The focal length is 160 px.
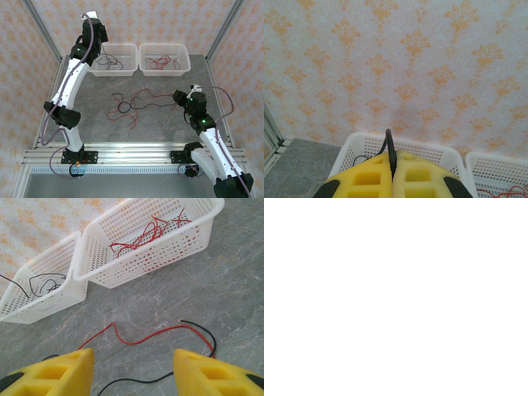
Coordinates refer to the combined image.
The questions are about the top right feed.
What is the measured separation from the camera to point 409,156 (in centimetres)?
8.3

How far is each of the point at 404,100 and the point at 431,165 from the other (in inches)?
13.62

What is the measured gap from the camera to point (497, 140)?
0.46m

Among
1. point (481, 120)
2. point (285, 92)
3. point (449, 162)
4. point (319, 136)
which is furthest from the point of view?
point (319, 136)

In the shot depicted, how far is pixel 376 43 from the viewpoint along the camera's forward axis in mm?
332

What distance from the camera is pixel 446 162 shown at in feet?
1.66

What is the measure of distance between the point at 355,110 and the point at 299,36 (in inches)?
8.83

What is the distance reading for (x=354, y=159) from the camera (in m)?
0.51

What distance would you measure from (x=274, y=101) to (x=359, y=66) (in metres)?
0.31

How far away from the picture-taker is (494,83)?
0.35m

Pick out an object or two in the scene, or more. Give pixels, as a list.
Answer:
- thin black strand (389, 142)

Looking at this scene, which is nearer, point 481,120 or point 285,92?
point 481,120

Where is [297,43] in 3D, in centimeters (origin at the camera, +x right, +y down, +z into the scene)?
(-21.4, -12.3, 35.5)

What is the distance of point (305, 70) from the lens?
0.40m

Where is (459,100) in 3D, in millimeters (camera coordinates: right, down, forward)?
(158, 3, 395)

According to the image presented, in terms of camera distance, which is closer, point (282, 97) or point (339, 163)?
point (339, 163)

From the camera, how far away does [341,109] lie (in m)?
0.47

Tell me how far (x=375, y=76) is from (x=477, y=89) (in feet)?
0.78
